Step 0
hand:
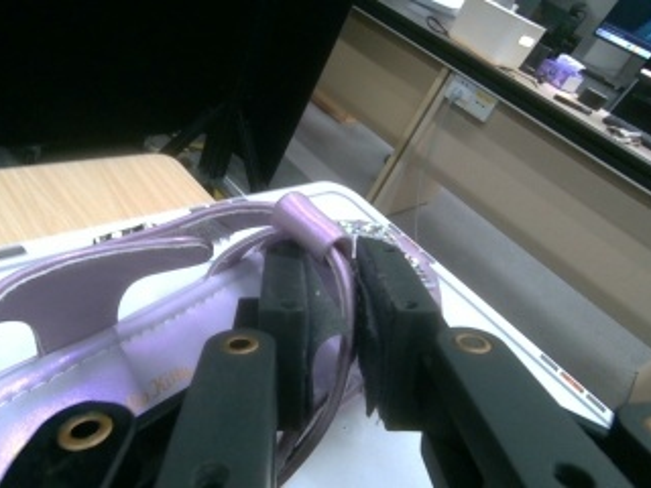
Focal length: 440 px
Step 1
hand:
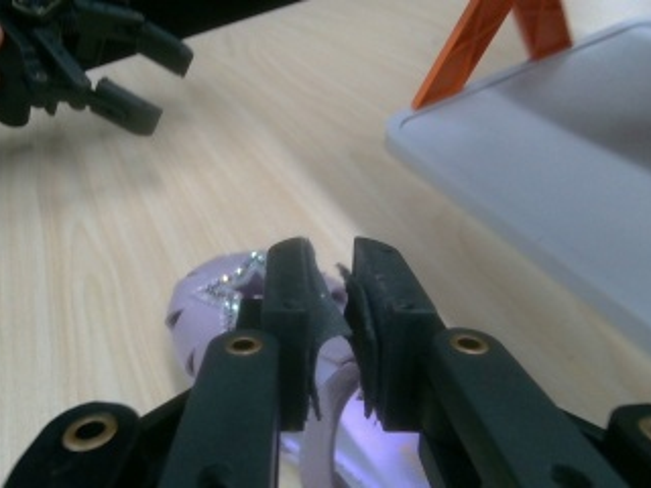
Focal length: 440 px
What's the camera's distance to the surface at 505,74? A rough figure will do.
About 1 ft from the camera.
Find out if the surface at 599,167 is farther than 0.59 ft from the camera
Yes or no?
Yes
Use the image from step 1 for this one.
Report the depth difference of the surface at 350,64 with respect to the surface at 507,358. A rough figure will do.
It's 1 ft deeper.
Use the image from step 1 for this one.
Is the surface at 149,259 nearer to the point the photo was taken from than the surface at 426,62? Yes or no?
Yes
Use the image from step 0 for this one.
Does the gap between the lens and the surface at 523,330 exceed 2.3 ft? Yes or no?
Yes
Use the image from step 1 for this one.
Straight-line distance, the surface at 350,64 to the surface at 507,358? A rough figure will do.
My estimate is 1 ft.
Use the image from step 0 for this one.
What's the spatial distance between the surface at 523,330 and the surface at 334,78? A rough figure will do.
My estimate is 4 ft.
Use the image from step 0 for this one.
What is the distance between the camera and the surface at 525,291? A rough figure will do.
6 ft.
